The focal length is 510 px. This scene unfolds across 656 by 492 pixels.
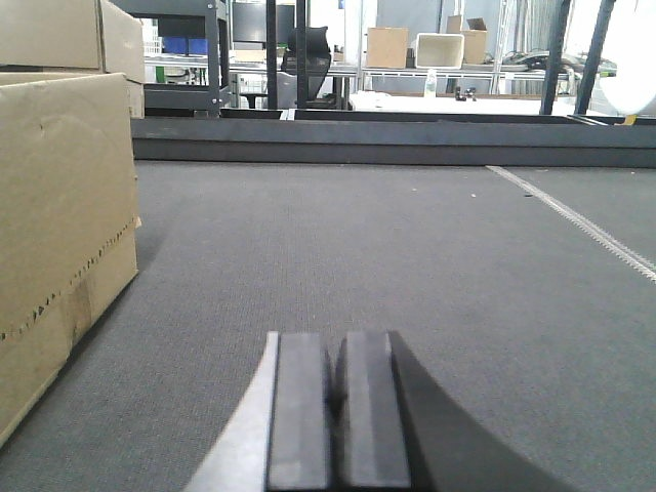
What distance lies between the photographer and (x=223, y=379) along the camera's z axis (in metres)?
0.363

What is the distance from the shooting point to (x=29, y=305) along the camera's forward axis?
311 mm

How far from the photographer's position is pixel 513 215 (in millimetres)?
728

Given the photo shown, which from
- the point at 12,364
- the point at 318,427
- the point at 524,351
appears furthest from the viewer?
the point at 524,351

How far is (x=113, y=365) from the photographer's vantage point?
0.376 metres

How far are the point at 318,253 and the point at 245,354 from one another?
8.18 inches

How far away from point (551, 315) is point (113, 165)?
0.410 metres

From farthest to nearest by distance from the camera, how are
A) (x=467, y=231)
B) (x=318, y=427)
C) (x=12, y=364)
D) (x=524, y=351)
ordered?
(x=467, y=231) > (x=524, y=351) > (x=12, y=364) > (x=318, y=427)

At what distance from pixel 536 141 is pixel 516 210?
0.348 m

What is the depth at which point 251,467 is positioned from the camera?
7.3cm

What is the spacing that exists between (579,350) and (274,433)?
39.8 centimetres

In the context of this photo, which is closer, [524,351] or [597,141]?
[524,351]

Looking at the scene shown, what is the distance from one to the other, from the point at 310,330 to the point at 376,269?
0.143 metres

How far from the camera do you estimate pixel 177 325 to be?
43.1 centimetres

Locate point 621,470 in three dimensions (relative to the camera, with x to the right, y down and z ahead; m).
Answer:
(0.170, 0.141, 0.296)

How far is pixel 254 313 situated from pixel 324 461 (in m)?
0.386

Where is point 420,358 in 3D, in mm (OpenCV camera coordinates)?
(72, 100, 393)

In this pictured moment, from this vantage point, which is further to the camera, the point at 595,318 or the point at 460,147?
the point at 460,147

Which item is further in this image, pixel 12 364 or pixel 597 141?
pixel 597 141

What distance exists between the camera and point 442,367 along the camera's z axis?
384 millimetres

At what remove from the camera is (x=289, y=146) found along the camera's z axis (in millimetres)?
996

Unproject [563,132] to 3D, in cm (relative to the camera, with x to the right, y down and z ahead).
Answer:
(47.5, -19.5, 103.1)

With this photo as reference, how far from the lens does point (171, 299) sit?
473mm
